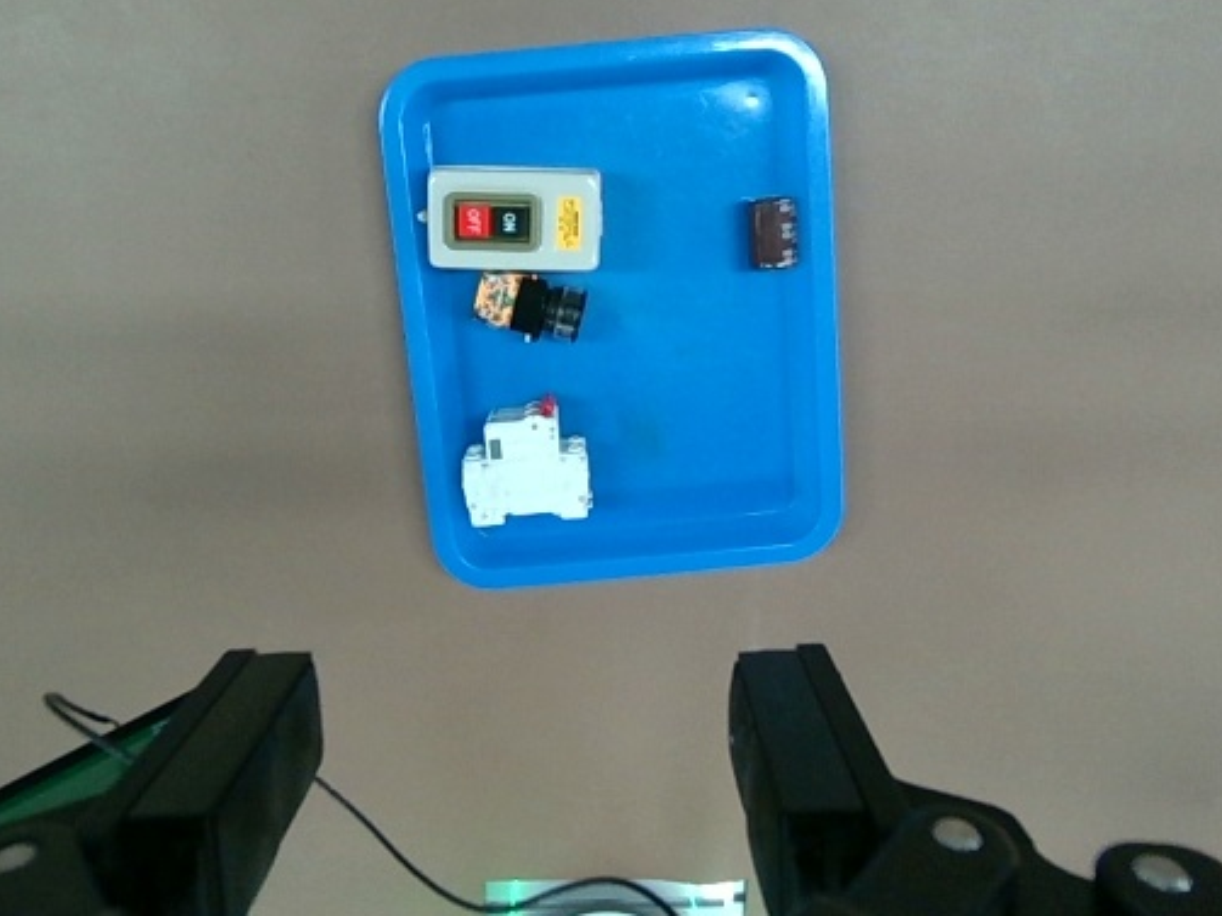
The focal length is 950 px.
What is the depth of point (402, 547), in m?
0.634
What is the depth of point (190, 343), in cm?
60.3
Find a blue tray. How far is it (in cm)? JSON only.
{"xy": [693, 380], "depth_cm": 61.2}
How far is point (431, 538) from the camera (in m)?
0.624
